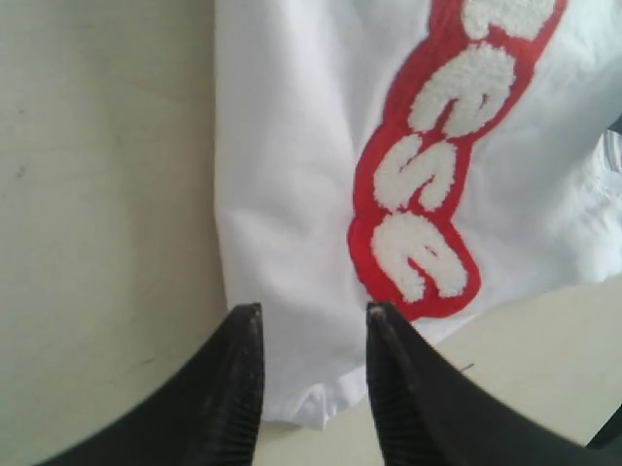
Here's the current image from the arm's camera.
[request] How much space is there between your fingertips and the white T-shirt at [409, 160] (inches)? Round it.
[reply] about 4in
